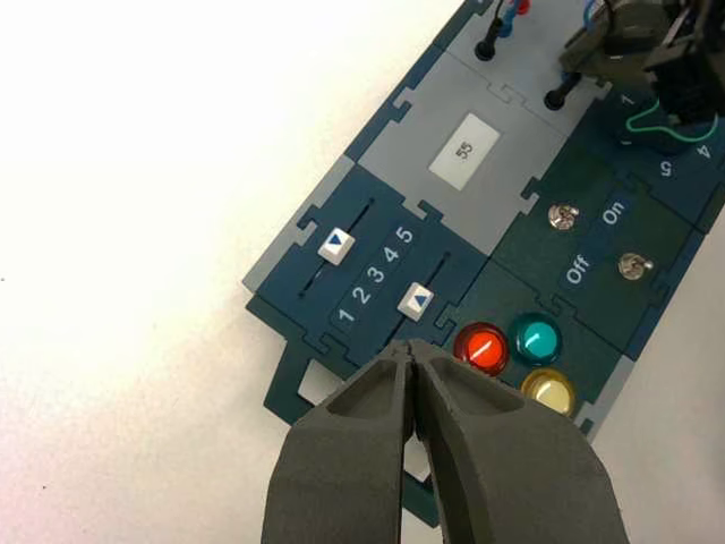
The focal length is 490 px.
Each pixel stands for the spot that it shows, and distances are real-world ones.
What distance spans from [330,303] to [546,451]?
0.712 feet

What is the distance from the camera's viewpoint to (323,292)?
0.286m

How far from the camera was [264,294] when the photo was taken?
0.930 ft

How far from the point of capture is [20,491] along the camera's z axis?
0.336m

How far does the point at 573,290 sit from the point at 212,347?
0.252 metres

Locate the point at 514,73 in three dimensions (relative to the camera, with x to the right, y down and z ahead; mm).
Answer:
(102, -133, 323)

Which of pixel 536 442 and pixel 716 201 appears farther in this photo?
pixel 716 201

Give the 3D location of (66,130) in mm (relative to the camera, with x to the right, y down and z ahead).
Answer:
(-228, -109, 382)

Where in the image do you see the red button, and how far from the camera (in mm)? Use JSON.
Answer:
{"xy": [483, 348], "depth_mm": 280}

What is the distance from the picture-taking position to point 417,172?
306 mm

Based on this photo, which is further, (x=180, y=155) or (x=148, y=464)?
(x=180, y=155)

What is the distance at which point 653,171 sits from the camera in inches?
12.47

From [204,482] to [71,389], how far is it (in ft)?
0.376

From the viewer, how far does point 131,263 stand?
1.208 ft

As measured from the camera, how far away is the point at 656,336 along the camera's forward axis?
38.9 cm

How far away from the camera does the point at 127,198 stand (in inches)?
14.81

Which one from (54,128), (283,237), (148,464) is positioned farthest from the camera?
(54,128)

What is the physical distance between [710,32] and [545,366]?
18.3cm
